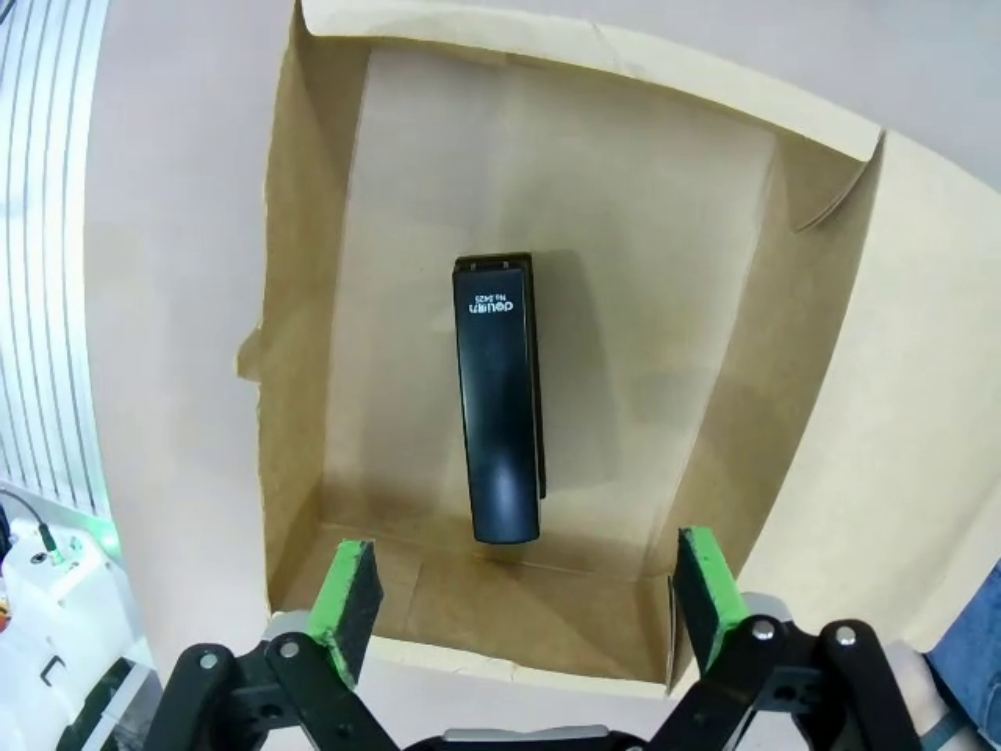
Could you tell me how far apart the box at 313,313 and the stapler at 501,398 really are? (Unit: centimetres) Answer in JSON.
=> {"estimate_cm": 8.5}
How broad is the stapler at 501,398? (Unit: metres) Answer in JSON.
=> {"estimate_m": 0.030}
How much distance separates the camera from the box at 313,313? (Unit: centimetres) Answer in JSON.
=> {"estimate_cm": 22.3}
